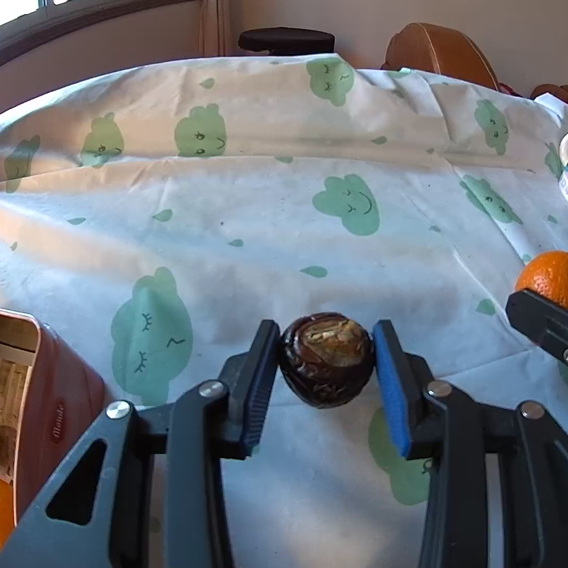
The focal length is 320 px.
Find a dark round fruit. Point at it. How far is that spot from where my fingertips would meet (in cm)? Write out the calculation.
Where the fingertips would meet: at (324, 331), depth ≈ 13.1 cm
Dark round fruit: at (327, 353), depth ≈ 10.3 cm
Forward = object depth − fingertip depth = 10.3 − 13.1 = -2.8 cm
Right of the fingertips ≈ 0.1 cm
Down from the fingertips ≈ 0.1 cm
Distance = √(forward² + right² + down²) = √((-2.8)² + 0.1² + 0.1²) = 2.8 cm
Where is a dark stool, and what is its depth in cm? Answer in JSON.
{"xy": [281, 41], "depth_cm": 151.3}
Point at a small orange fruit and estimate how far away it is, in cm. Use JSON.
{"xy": [554, 274], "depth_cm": 10.7}
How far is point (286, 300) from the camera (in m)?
0.151
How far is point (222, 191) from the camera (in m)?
0.206
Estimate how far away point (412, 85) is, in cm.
27.6
